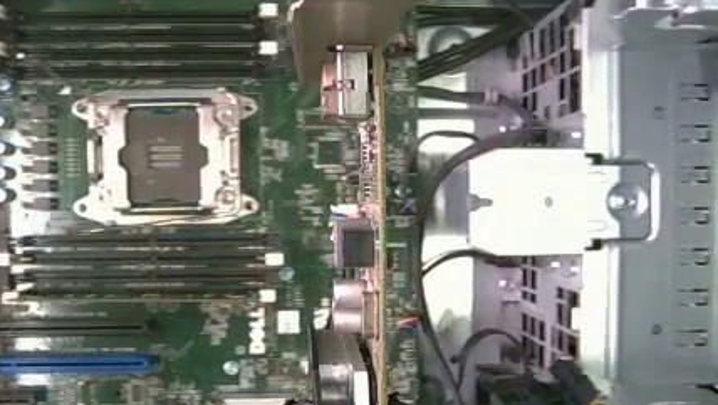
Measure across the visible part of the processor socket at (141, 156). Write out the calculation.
True span ≈ 8.4 cm
Opposite edges: (88, 158), (239, 155)
Span in pixels = √((239 − 88)² + (158 − 155)²) = 151 px
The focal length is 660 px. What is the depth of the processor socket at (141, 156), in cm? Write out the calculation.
Distance from the camera = focal length × true span ÷ span in pixels = 660 × 8.4 ÷ 151 = 36.7 cm
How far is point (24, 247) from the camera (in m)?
0.37
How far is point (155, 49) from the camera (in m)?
0.37
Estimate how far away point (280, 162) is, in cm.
37.7
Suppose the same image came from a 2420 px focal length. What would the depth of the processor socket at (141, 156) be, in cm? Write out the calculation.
Distance from the camera = focal length × true span ÷ span in pixels = 2420 × 8.4 ÷ 151 = 134.6 cm
